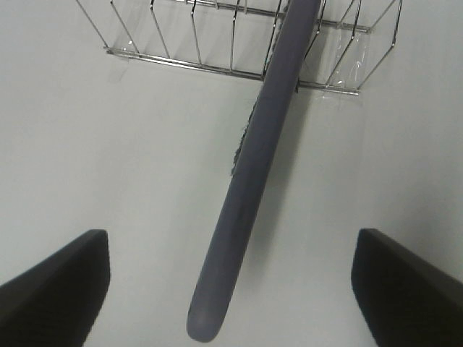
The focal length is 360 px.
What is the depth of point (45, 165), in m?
0.41
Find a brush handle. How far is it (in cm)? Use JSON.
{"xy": [228, 242], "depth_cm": 27.4}
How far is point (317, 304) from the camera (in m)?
0.39
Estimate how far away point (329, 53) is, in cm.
42.7
